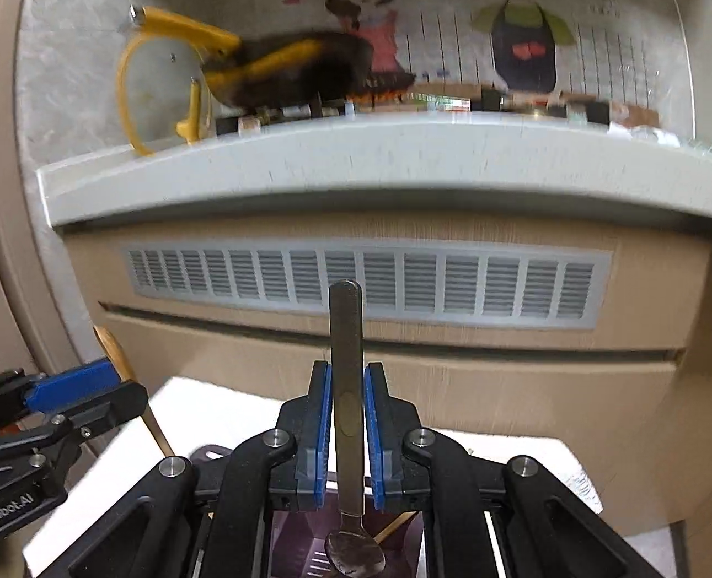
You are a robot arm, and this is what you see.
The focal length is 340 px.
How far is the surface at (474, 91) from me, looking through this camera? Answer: Around 67.5 cm
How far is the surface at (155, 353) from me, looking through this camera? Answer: Around 48.7 cm
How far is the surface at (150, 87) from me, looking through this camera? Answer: Around 51.2 cm
